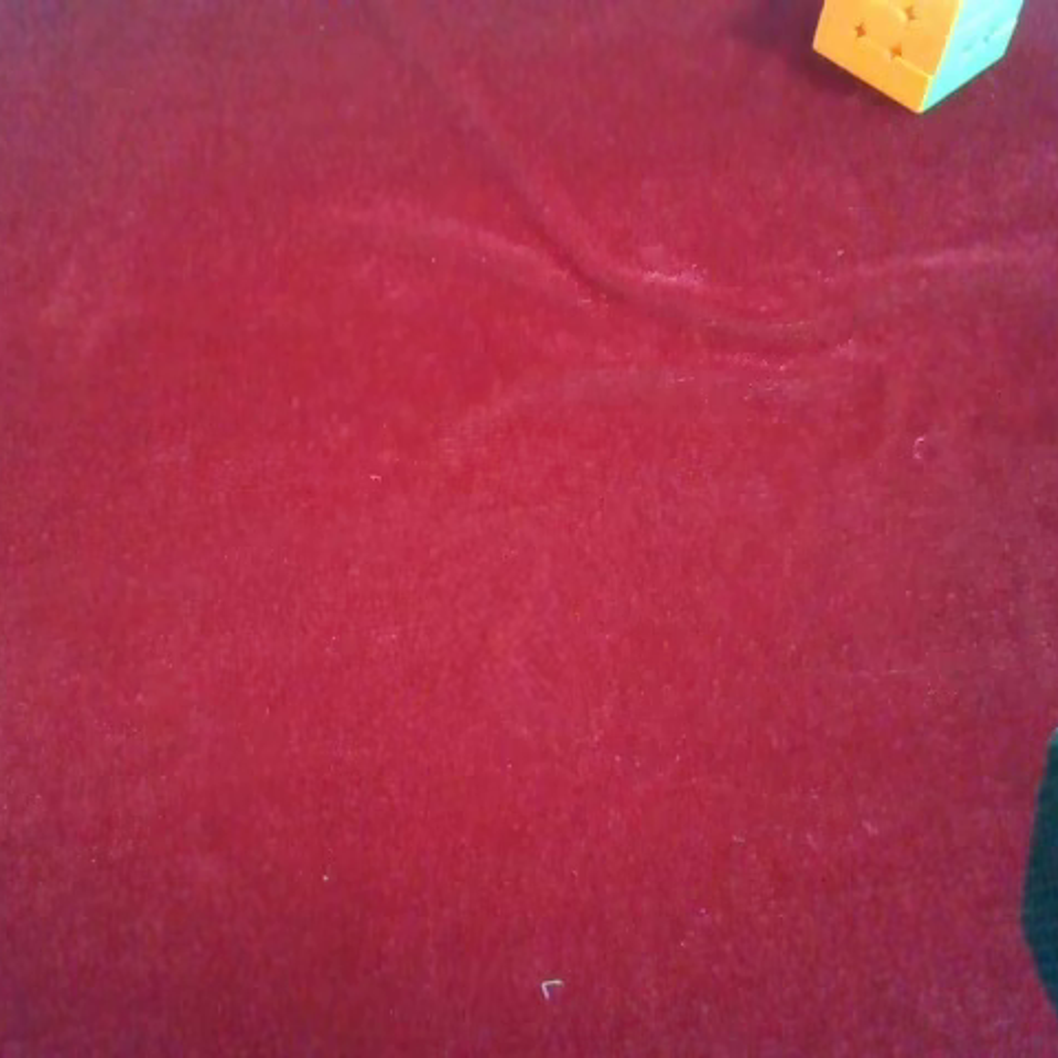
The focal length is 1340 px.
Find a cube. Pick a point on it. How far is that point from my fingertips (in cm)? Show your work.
Where the fingertips would meet: pixel (477, 844), depth ≈ 12.0 cm
Cube: pixel (915, 42), depth ≈ 54.2 cm
Ahead = object depth - fingertip depth = 54.2 - 12.0 = 42.2 cm
Right of the fingertips ≈ 18.8 cm
Down from the fingertips ≈ -22.3 cm
Straight-line distance = √(ahead² + right² + down²) = √(42.2² + 18.8² + (-22.3)²) = 51.3 cm
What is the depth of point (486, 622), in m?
0.415
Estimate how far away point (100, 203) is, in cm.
51.5
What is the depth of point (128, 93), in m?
0.552
